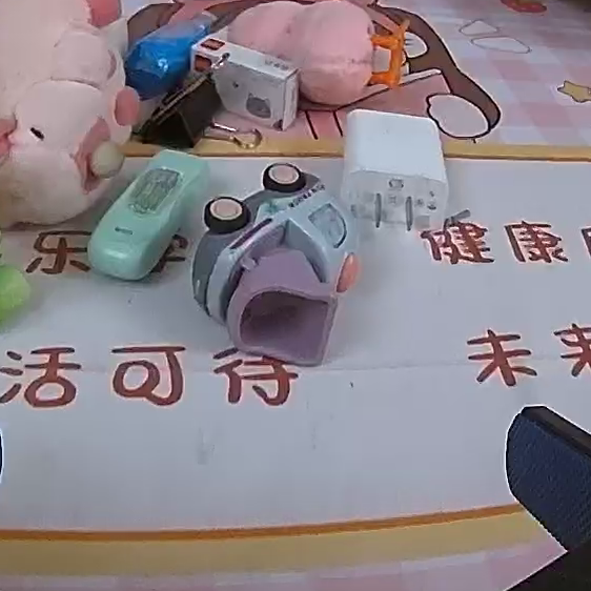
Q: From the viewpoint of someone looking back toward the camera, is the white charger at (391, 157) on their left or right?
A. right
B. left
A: B. left
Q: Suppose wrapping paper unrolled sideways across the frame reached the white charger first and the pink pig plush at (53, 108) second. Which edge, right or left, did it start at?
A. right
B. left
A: A. right
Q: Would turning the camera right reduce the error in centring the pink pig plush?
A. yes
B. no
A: B. no
